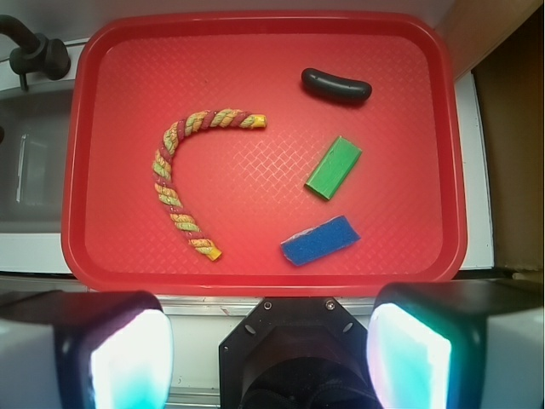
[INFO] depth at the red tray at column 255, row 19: 30.0 centimetres
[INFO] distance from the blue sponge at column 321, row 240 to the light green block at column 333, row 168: 7.3 centimetres
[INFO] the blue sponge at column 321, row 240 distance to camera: 27.3 centimetres
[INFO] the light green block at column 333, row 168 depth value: 28.0 centimetres
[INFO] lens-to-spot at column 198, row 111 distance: 30.2 centimetres
